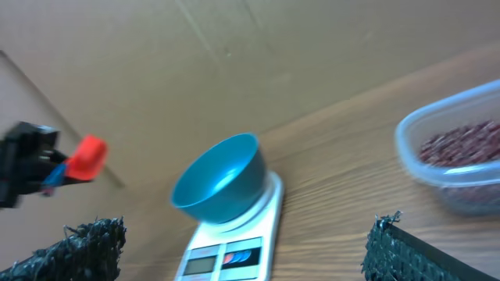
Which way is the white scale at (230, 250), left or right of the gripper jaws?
left
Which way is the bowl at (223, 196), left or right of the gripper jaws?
left
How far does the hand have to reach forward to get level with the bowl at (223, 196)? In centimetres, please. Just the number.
19.9
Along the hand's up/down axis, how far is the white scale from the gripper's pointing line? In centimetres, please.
down: 21.4
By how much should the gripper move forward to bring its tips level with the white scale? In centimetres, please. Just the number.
18.3
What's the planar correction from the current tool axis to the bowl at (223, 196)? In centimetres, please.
left: 3.4, down: 13.5
